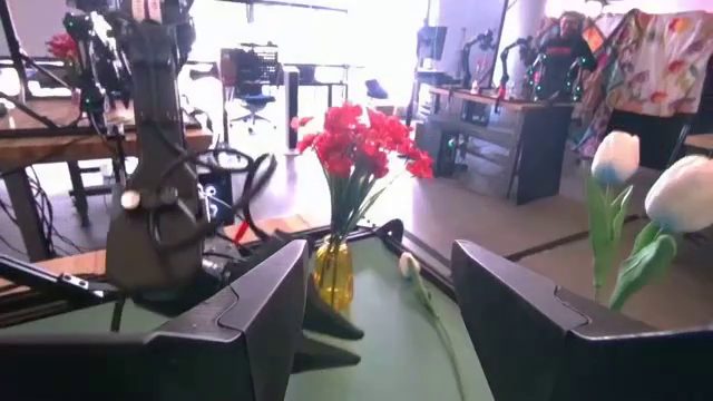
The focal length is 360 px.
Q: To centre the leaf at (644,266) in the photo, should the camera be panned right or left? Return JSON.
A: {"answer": "right"}
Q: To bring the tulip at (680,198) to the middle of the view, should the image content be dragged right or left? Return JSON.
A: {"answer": "left"}
